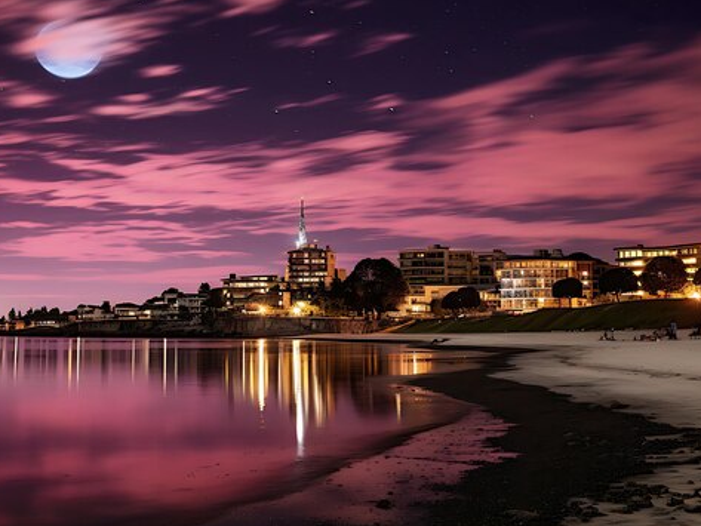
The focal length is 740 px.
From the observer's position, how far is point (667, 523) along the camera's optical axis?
37.9 feet

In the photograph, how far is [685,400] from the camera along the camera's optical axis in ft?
94.7

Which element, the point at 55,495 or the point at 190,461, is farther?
the point at 190,461

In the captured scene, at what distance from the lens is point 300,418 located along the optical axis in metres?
31.6

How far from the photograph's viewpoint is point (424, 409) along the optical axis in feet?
107

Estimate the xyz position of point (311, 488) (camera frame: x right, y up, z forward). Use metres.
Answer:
(-0.89, -5.15, 16.97)

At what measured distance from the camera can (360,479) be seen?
694 inches

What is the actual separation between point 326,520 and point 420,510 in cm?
175

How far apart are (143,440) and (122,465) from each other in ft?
16.7

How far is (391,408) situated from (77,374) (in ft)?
144

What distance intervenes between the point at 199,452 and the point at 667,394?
65.1 ft

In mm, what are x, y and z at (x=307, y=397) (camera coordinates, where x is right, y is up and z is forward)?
(-2380, -7453, 40910)

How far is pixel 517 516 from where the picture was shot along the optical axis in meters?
12.9

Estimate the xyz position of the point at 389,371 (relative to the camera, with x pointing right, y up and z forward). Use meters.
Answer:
(3.22, -9.13, 62.64)

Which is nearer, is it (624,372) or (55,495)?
(55,495)

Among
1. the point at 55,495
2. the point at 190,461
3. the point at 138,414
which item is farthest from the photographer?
the point at 138,414

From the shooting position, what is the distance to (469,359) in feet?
247

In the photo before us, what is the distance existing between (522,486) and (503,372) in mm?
37825

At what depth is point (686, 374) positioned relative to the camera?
41.0 m

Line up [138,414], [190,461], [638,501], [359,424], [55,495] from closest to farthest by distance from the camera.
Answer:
[638,501], [55,495], [190,461], [359,424], [138,414]

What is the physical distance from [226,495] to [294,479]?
7.22ft

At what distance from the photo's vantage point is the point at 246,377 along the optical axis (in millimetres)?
59683

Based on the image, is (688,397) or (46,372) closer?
(688,397)
